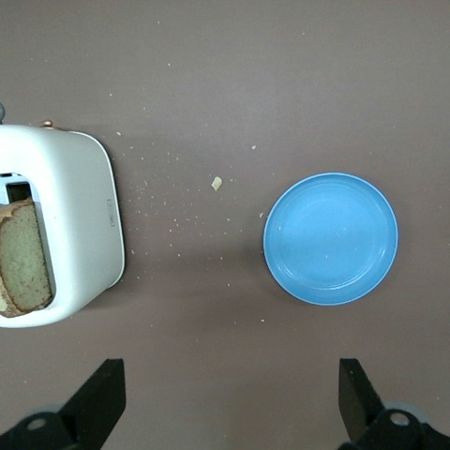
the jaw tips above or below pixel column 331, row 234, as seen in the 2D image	below
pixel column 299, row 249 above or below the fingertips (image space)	above
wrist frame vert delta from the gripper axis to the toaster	up by 4 inches
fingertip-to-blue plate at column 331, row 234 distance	16 inches
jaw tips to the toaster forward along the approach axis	9 inches
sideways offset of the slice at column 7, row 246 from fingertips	left by 9 inches
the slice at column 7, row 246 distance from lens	13 inches
